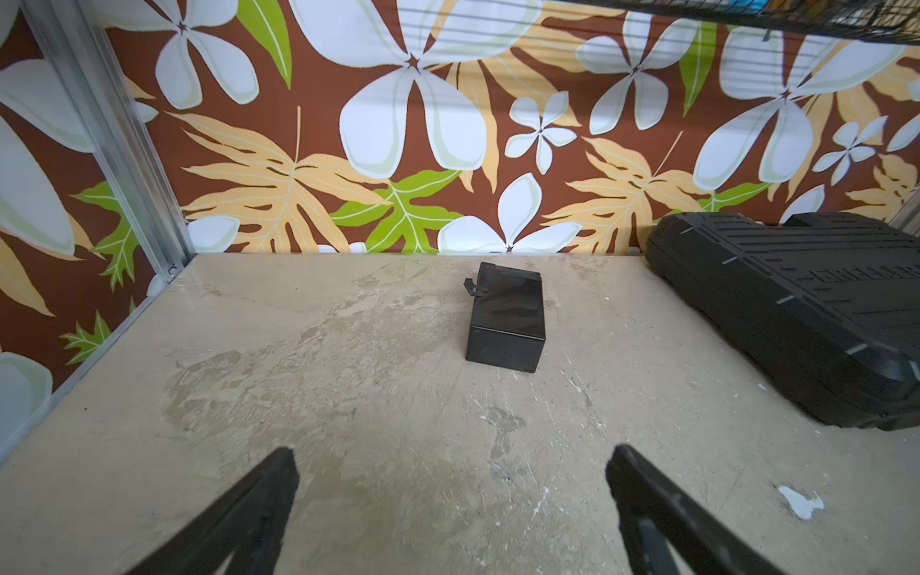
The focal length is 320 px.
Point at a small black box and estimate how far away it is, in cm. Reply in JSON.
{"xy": [506, 326], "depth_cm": 29.2}
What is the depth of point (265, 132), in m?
0.385
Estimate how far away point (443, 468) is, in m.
0.238
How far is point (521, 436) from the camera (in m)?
0.262
